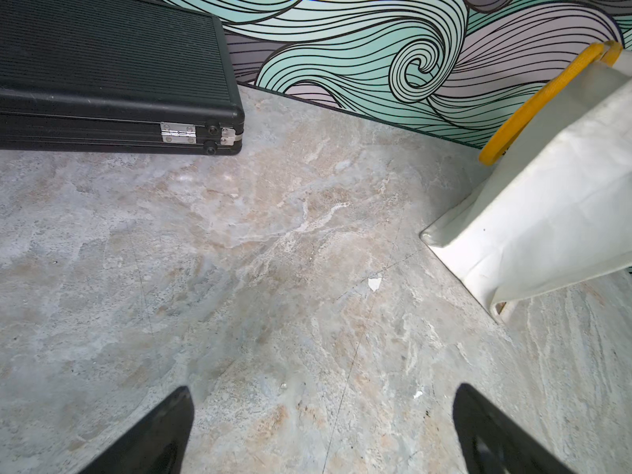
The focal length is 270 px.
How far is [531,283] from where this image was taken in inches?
11.57

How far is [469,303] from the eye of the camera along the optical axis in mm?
330

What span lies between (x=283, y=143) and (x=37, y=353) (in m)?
0.317

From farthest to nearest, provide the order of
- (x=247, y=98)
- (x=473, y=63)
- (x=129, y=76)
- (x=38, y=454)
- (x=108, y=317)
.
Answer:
(x=473, y=63), (x=247, y=98), (x=129, y=76), (x=108, y=317), (x=38, y=454)

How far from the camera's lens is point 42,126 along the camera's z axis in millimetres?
244

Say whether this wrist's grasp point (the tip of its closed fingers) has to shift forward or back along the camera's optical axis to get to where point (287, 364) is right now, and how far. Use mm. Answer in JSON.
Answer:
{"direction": "forward", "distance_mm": 141}

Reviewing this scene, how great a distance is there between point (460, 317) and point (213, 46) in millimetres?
446

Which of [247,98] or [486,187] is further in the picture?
[247,98]

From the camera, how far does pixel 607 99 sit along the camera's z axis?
0.207 meters

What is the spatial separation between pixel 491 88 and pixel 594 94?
1.126ft

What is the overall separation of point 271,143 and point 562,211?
13.65 inches

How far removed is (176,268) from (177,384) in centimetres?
9.5

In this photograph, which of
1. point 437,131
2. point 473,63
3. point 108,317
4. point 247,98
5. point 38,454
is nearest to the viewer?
point 38,454

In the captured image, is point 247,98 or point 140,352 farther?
point 247,98

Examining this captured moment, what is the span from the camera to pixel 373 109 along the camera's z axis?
0.517 meters

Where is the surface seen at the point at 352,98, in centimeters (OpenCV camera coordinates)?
(6.8, -24.0, 49.8)

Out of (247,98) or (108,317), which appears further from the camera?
(247,98)

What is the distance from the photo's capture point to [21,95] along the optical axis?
0.232 metres

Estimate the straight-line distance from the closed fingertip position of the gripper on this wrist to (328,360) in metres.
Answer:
0.163

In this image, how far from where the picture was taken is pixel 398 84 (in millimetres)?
487

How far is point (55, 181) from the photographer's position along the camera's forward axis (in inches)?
10.42

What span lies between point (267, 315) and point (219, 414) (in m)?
0.081

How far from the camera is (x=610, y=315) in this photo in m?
0.403

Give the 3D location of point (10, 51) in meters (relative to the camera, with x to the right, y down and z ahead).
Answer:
(-0.278, -0.159, 0.254)

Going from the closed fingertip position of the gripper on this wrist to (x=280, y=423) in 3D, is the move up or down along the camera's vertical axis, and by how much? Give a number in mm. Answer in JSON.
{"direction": "down", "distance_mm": 88}

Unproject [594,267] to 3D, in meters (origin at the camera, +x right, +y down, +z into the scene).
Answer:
(0.264, 0.027, 0.243)

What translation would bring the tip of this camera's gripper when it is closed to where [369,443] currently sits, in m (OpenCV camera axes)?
(0.043, 0.112, 0.127)
